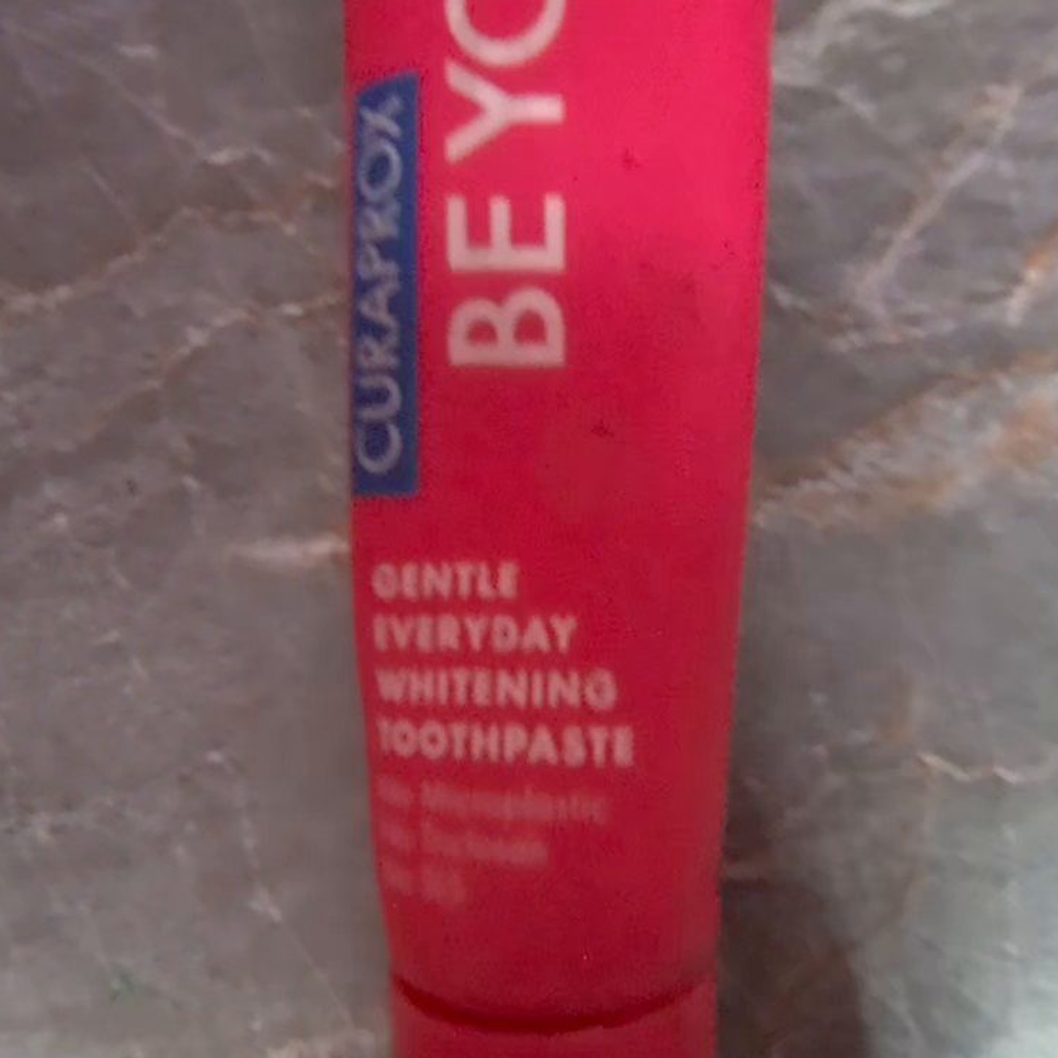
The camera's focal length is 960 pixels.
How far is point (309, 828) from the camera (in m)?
0.106
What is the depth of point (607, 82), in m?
0.075
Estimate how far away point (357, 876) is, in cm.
10.6
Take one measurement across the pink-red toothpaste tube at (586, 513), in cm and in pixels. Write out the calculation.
True span ~ 3.4 cm
Edge pixels: (352, 513), (745, 513)
Span in the image = 745 - 352 = 393 px
